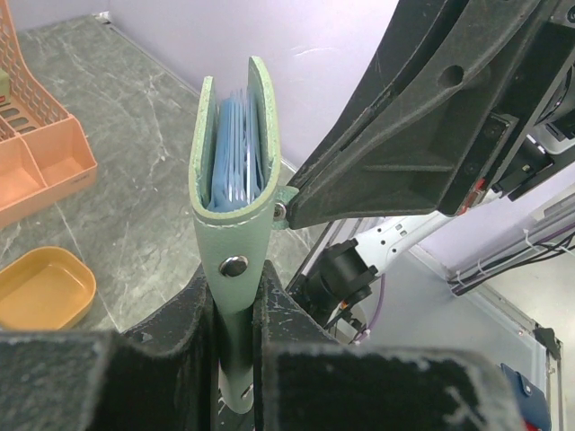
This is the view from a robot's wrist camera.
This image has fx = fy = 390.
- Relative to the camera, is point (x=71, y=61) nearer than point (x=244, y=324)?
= no
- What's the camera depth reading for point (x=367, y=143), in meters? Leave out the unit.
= 0.149
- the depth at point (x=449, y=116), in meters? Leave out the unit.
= 0.169
